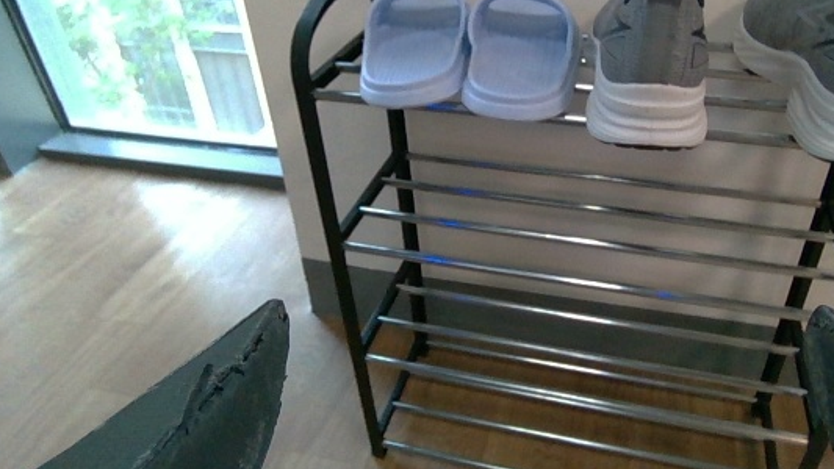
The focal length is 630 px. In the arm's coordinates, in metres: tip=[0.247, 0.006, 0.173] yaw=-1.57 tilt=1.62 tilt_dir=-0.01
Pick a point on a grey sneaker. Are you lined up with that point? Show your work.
Grey sneaker: at (650, 58)
Spot straight below the gripper: below the image
Offset right in the image ≈ 0.096 m
Offset up in the image ≈ 0.339 m
Image right, in the arm's axes = (cos(yaw), sin(yaw)) = (cos(-1.57), sin(-1.57)) = (0.001, -1.000)
Image up, in the arm's axes = (-sin(yaw), cos(yaw)) = (1.000, 0.001)
Move = offset right * image right + offset up * image up = 0.096 * (0.001, -1.000) + 0.339 * (1.000, 0.001) = (0.339, -0.096) m
Target = tip + move = (0.247, 0.006) + (0.339, -0.096) = (0.586, -0.090) m
Length of the move = sqrt(0.339^2 + (-0.096)^2) = 0.352 m
Lined up (within 0.02 m)? 0.352 >= 0.02, so no
